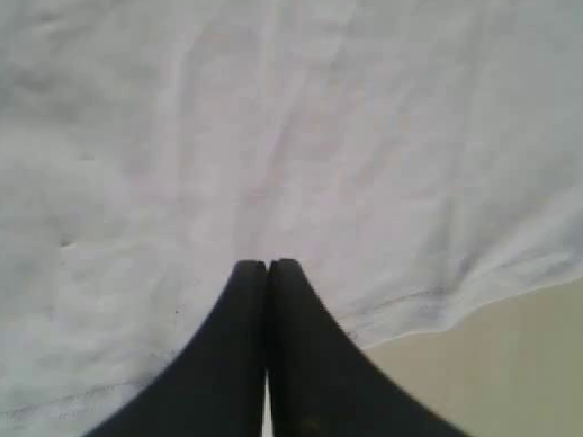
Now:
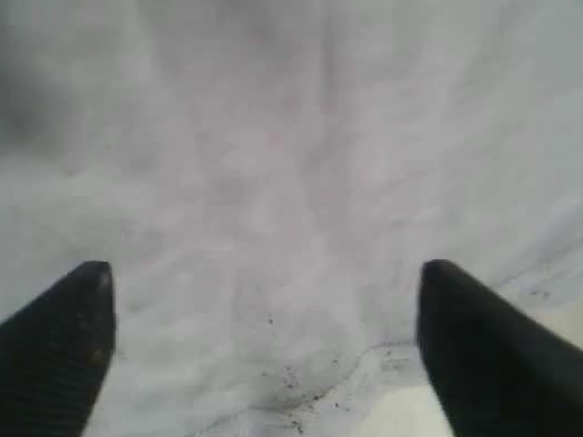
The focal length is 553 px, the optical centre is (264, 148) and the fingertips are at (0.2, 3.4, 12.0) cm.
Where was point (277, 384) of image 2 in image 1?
[158, 365]
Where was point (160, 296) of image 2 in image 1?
[101, 273]
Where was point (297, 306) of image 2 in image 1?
[199, 303]
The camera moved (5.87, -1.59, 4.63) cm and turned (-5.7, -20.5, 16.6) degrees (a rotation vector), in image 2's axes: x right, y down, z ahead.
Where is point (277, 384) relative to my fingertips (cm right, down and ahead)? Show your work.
In image 1: (158, 365)
Lens distortion: small
Corrected for the turn = (158, 365) rotated by (5.7, 20.5, -16.6) degrees = (413, 299)
Parallax in x = 413 - 277 = 136 px
Pixels from centre = 413 - 264 = 149 px
Depth = (focal length × move right - pixels from centre × move ahead) / parallax = (553 × 5.87 - 149 × 4.63) / 136 = (3246.11 - 689.87) / 136 = 2556.24 / 136 = 18.8 cm
Right of the camera = (x - centre x) × depth / focal length = (277 - 264) × 18.8 / 553 = 0.4 cm
Down from the camera = (y - centre y) × depth / focal length = (384 - 148) × 18.8 / 553 = 8.0 cm
Offset = (right, down, depth) - fingertips = (0.4, 8.0, 18.8) - (0.2, 3.4, 12.0) = (0.2, 4.6, 6.8) cm
Between the fingers? no
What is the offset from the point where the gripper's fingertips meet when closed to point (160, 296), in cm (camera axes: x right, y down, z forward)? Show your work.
In image 1: (101, 273)
Lens distortion: small
Corrected for the turn = (101, 273) rotated by (5.7, 20.5, -16.6) degrees = (334, 225)
Parallax in x = 334 - 160 = 174 px
Pixels from centre = 334 - 264 = 70 px
Depth = (focal length × move right - pixels from centre × move ahead) / parallax = (553 × 5.87 - 70 × 4.63) / 174 = (3246.11 - 324.1) / 174 = 2922.01 / 174 = 16.8 cm
Right of the camera = (x - centre x) × depth / focal length = (160 - 264) × 16.8 / 553 = -3.2 cm
Down from the camera = (y - centre y) × depth / focal length = (296 - 148) × 16.8 / 553 = 4.5 cm
Offset = (right, down, depth) - fingertips = (-3.2, 4.5, 16.8) - (0.2, 3.4, 12.0) = (-3.4, 1.1, 4.8) cm
Between the fingers? no
